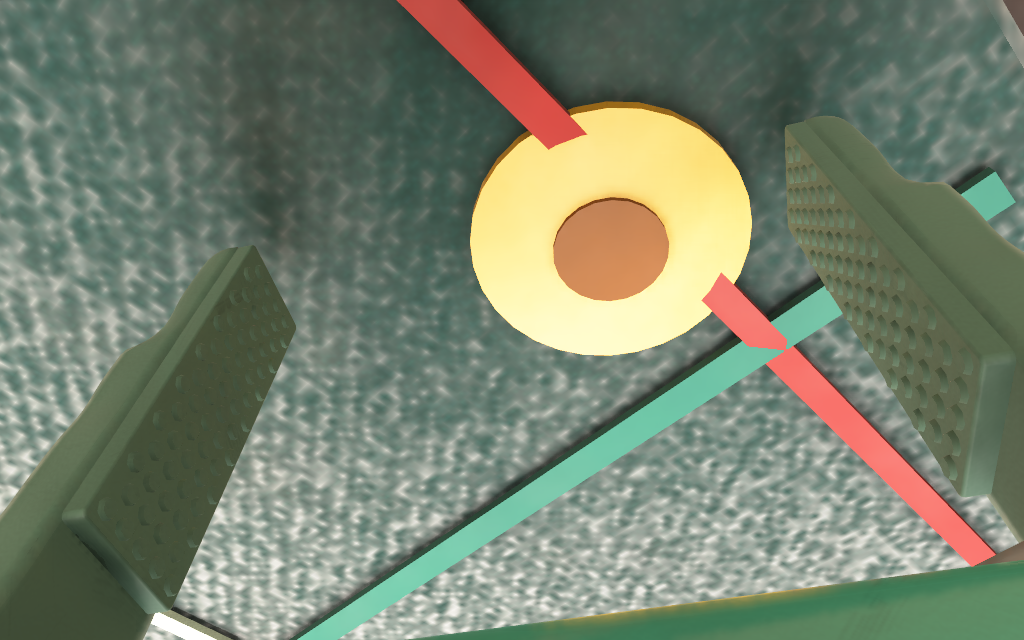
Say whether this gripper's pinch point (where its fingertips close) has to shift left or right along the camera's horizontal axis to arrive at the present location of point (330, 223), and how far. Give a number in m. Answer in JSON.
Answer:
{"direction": "left", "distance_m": 0.043}

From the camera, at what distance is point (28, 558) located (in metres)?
0.09

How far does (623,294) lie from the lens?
0.554 feet

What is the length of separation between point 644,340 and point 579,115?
0.198ft

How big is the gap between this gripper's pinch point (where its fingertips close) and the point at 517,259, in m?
0.02

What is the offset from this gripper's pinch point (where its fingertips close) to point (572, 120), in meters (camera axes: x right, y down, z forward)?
(0.011, -0.024, 0.003)

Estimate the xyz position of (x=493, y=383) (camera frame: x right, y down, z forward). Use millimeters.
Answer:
(-5, 17, 195)

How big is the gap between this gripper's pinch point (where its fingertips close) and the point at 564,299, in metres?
0.03

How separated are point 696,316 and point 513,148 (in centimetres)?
6.2

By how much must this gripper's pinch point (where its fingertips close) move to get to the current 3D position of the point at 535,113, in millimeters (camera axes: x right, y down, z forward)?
(4, -25, 2)

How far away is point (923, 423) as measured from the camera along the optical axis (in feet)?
0.30

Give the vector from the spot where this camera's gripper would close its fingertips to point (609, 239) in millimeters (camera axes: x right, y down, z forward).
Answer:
(21, -1, 15)

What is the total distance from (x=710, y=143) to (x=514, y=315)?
0.06 metres

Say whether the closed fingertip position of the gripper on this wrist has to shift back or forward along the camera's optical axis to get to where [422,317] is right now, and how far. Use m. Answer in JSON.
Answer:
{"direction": "forward", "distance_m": 0.037}

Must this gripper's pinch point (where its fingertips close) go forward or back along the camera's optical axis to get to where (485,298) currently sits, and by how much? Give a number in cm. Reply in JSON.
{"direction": "forward", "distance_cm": 3.4}

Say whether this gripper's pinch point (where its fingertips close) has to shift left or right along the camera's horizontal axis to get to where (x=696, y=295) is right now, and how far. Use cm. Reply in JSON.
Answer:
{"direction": "right", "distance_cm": 4.3}

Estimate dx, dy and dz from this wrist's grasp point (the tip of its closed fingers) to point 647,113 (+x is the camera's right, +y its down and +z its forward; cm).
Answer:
(2.7, -2.5, 0.2)

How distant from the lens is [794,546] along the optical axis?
232 mm

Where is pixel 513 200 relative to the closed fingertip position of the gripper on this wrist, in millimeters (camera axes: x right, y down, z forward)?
(-1, -9, 13)

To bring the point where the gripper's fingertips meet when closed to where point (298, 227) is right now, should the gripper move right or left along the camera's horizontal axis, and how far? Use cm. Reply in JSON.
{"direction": "left", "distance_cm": 5.1}
